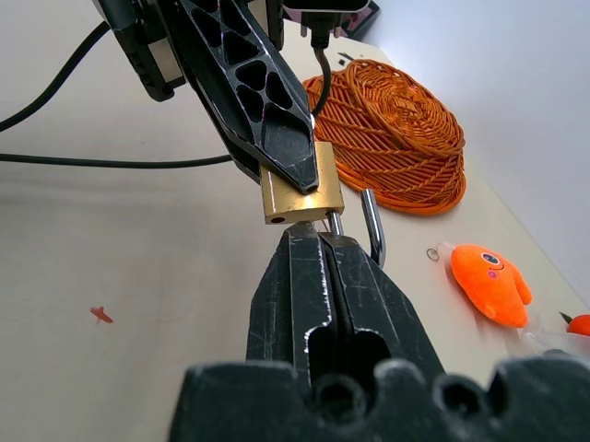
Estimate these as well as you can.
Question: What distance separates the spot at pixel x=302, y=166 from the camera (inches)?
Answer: About 3.9 in.

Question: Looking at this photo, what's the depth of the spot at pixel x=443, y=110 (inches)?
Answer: The depth is 22.3 in.

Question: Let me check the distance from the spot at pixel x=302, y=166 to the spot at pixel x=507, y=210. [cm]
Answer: Just about 62.0 cm.

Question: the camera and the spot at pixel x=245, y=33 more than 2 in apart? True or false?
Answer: True.

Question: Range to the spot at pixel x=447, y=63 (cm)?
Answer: Somewhere near 70.9 cm.

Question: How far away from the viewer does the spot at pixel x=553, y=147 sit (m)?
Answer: It's 0.561 m away.

